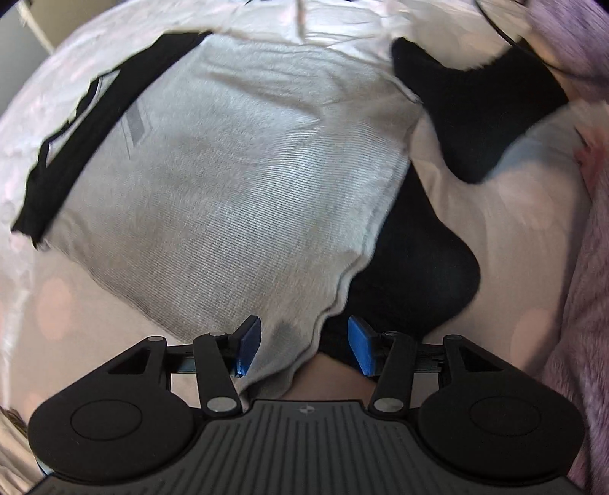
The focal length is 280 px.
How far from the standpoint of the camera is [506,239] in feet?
0.665

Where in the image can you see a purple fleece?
(586, 304)

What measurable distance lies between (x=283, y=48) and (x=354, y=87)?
12.3 cm

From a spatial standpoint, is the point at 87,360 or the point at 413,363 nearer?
the point at 413,363

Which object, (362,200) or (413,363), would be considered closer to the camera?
(413,363)

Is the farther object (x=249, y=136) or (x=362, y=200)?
(x=249, y=136)

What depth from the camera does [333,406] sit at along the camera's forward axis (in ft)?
0.198

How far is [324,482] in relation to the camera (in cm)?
3.8

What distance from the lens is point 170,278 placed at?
0.214 metres

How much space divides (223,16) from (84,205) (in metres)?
0.405

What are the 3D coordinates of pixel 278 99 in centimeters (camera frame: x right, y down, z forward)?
(-2.9, -15.8, 26.0)

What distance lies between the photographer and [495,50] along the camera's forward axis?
29.9cm

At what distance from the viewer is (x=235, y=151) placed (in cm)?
24.5

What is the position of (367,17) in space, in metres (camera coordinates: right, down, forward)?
(0.095, -0.368, 0.319)

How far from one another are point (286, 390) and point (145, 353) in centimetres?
12.0

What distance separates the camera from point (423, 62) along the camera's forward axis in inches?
9.60

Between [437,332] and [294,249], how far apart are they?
0.123m

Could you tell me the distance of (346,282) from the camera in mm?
193
